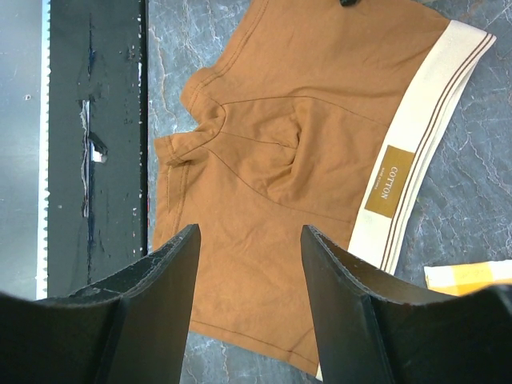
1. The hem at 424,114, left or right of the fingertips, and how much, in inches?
Best guess: 5.7 in right.
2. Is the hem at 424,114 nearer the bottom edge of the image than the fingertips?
No.
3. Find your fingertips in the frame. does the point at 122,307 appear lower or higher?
In the frame, the point at 122,307 appears lower than the fingertips.
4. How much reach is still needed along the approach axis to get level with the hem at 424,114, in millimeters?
About 138 mm, forward only.
